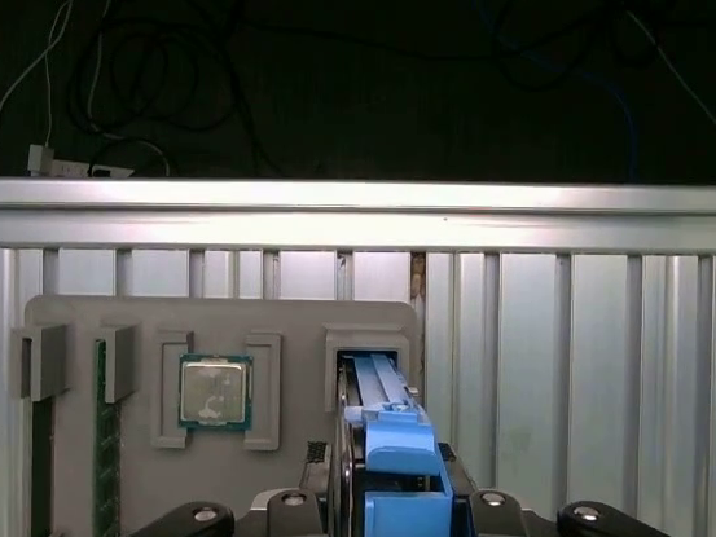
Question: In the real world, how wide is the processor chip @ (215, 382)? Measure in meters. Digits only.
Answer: 0.04

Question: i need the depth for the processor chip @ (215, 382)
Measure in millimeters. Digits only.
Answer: 256

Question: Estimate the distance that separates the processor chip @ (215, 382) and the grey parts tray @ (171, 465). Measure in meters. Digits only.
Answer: 0.05

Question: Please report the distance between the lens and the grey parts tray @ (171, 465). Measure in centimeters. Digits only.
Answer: 27

